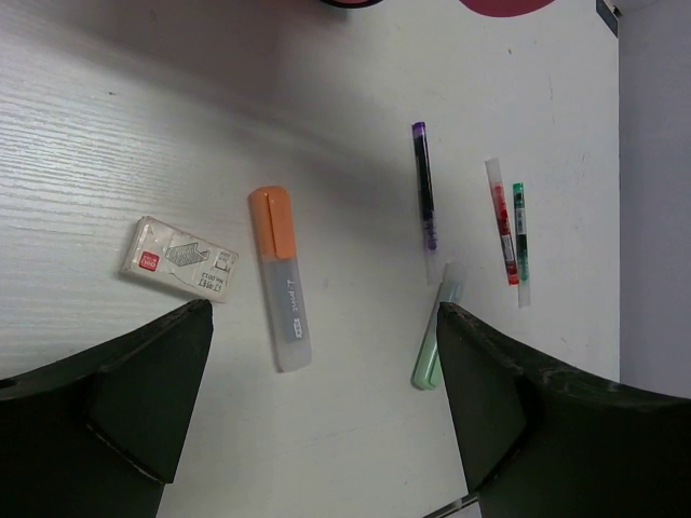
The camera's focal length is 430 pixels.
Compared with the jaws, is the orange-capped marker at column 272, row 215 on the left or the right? To line up with the orange-capped marker at column 272, row 215, the gripper must shift left.
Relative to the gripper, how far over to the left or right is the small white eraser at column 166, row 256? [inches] Measured left/right from the fingertips, the small white eraser at column 166, row 256 sits 3.2 in to the left.
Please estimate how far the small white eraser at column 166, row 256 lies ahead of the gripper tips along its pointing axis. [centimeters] Looking down the gripper's axis, the fingertips are behind the small white eraser at column 166, row 256 by 5.8 cm.
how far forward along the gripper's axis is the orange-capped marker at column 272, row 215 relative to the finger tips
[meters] The fingertips would come level with the orange-capped marker at column 272, row 215 after a forward move of 0.105 m.
